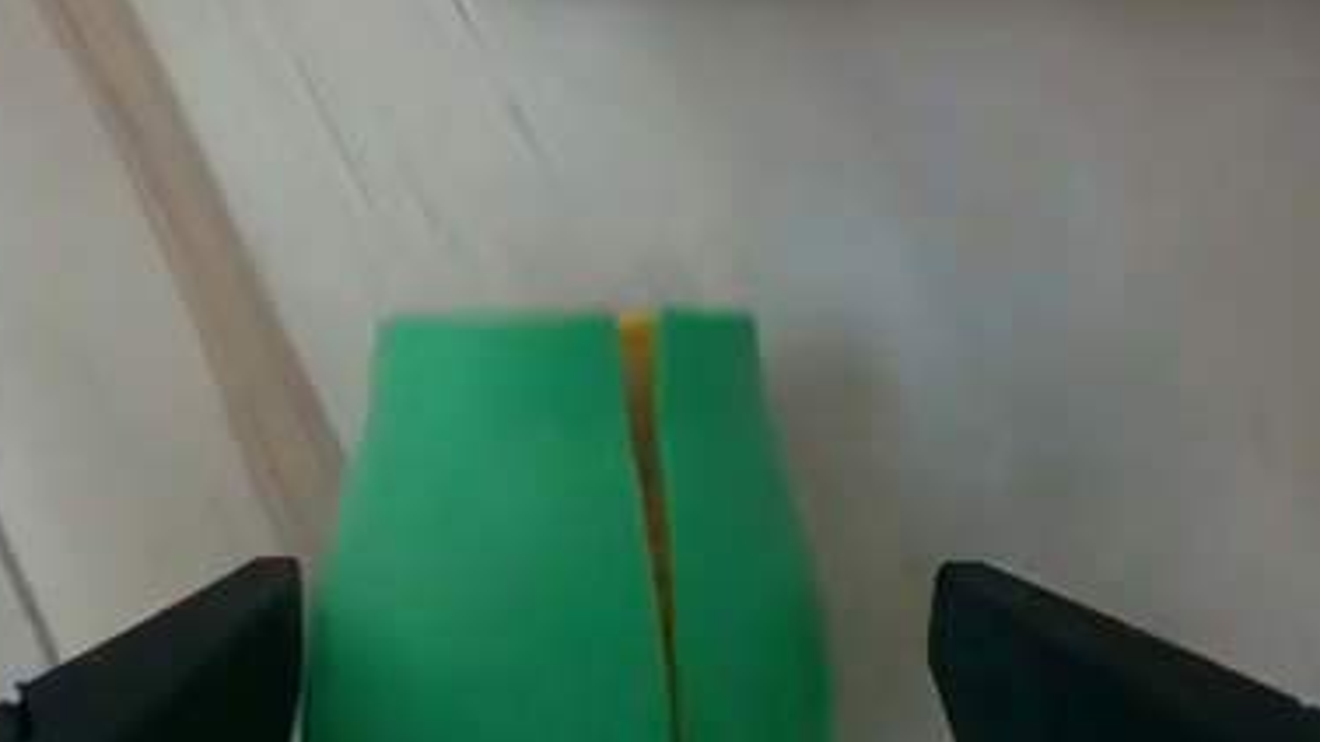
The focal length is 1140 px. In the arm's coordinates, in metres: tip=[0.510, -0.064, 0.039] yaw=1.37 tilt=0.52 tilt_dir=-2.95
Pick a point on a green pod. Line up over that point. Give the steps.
Green pod: pixel (565, 656)
Spot straight below the gripper: (622, 607)
Error right in the image ≈ -0.002 m
Error up in the image ≈ -0.004 m
Image right, in the arm's axes = (cos(yaw), sin(yaw)) = (cos(1.37), sin(1.37)) = (0.199, 0.980)
Image up, in the arm's axes = (-sin(yaw), cos(yaw)) = (-0.980, 0.199)
Move = error right × image right + error up × image up = -0.002 × (0.199, 0.980) + (-0.004) × (-0.980, 0.199) = (0.004, -0.003) m
New position = tip + move = (0.510, -0.064) + (0.004, -0.003) = (0.514, -0.067) m
Distance to move = √(0.004² + (-0.003)²) = 0.005 m
Already lined up (within 0.02 m)? 0.005 < 0.02, so yes
